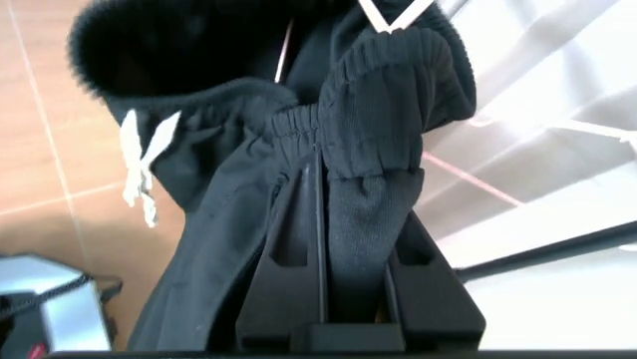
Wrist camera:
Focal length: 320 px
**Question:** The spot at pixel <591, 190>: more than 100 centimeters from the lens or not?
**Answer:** No.

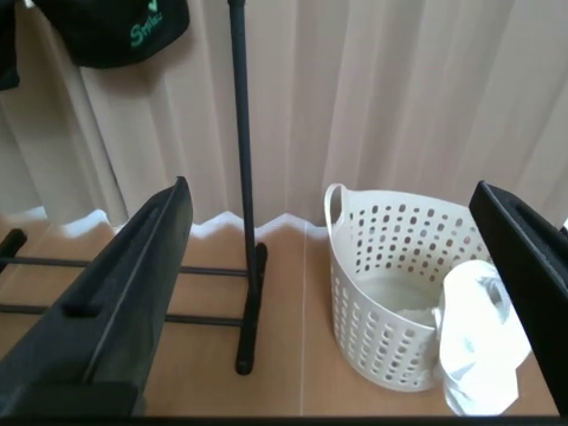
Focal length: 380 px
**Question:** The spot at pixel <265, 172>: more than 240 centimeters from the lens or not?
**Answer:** No.

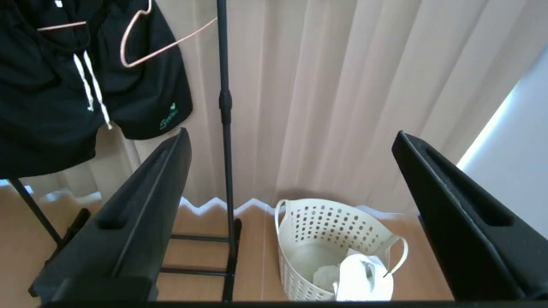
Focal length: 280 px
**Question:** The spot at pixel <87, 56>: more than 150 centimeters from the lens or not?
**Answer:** No.

